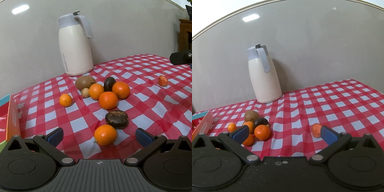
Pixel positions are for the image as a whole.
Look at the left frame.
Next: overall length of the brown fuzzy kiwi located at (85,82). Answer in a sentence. I make the brown fuzzy kiwi located at (85,82) about 2.2 inches.
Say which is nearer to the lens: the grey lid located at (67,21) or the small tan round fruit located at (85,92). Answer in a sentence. Pretty sure it's the small tan round fruit.
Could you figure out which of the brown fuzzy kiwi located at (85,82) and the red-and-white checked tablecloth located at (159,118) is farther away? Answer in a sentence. The brown fuzzy kiwi is deeper.
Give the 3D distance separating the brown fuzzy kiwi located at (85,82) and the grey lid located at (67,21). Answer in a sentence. That's roughly 10.3 inches.
